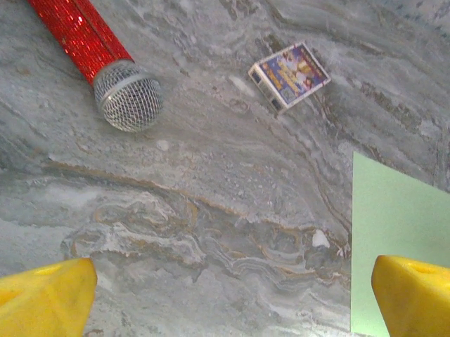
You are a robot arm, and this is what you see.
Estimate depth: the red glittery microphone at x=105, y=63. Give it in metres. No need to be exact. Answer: ~0.20 m
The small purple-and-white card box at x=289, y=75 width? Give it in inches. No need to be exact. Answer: ~2 in
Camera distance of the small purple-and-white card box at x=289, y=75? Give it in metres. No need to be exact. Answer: ~0.31 m
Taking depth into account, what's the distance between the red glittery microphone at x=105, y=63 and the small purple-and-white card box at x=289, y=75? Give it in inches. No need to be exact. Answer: ~8 in
